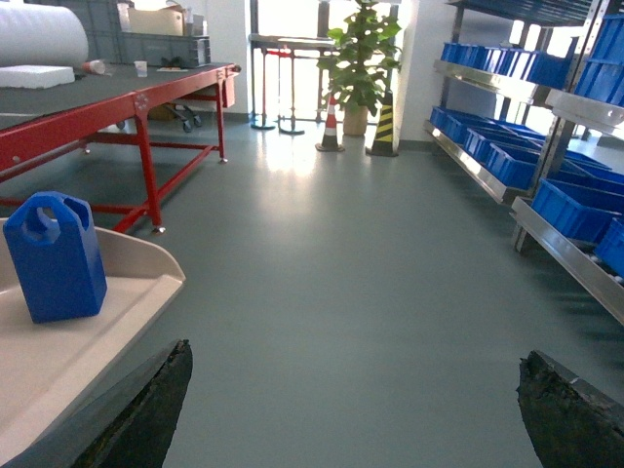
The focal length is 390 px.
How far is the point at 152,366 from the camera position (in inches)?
3.38

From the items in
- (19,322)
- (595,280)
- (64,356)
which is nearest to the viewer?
(64,356)

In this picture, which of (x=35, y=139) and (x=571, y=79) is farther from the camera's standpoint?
(x=571, y=79)

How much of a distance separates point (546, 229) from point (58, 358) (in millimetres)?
1985

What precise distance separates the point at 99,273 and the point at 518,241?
7.865ft

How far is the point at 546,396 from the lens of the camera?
0.283 ft

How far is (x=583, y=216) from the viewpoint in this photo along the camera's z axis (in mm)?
1673

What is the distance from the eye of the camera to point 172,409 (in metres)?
0.089

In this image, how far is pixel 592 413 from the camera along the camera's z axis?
0.074m

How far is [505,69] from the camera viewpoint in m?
2.344

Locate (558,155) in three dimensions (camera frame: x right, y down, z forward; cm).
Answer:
(123.8, -44.2, 202.2)

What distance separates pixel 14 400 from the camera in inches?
9.16

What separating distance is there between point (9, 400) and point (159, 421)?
8.74 inches

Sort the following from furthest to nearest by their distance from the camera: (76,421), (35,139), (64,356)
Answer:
(35,139) > (64,356) > (76,421)

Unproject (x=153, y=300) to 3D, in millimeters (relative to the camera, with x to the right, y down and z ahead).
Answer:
(-136, 49, 315)

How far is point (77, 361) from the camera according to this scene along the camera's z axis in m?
0.258

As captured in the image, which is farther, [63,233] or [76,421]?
[63,233]

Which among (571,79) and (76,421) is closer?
(76,421)

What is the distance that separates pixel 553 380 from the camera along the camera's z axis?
0.086 meters

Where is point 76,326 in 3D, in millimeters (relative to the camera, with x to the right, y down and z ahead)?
(-184, 65, 290)

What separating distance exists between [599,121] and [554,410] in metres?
1.830

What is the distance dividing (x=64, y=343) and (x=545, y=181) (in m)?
2.093

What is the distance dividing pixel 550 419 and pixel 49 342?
12.58 inches
